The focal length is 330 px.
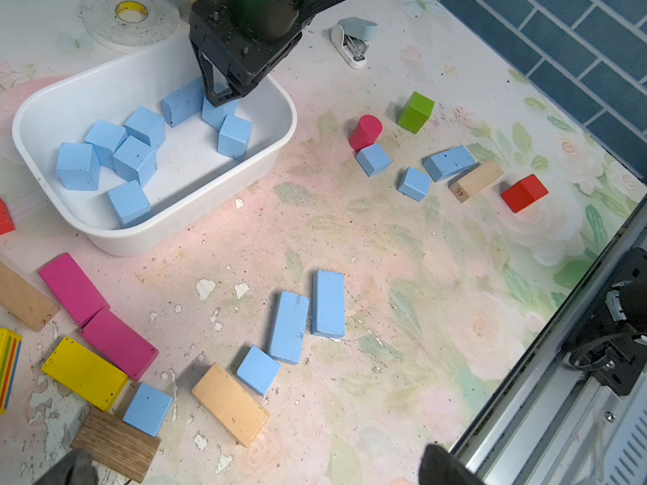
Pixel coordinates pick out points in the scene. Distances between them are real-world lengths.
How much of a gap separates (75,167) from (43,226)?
0.062 metres

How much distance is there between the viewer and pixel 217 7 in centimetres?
25.0

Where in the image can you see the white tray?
[181,209]

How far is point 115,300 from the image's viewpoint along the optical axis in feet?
0.876

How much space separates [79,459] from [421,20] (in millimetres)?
727

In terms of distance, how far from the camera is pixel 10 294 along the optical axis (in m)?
0.229

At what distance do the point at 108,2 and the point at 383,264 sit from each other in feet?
1.538

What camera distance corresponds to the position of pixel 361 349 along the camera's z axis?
1.101 feet

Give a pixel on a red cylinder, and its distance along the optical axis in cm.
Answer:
(365, 133), 42.0 cm

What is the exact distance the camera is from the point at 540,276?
46.5cm

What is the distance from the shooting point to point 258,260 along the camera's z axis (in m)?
0.334

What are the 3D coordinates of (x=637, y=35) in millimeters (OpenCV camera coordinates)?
(436, -277, 605)

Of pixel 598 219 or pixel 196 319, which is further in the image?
pixel 598 219

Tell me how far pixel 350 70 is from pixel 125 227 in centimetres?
38.3

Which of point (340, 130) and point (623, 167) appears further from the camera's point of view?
point (623, 167)

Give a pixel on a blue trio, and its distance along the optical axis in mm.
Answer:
(413,183), 435 mm

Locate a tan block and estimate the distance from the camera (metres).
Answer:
(230,403), 0.244 metres

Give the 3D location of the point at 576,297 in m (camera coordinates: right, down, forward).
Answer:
(0.295, 0.064, 0.471)

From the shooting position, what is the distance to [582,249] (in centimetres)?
51.2

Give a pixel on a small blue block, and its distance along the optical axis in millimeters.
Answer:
(258,369), 278 millimeters

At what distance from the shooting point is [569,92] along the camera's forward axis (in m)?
0.683

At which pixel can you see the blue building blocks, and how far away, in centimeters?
(135,159), 29.5 centimeters

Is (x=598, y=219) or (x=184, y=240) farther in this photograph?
(x=598, y=219)
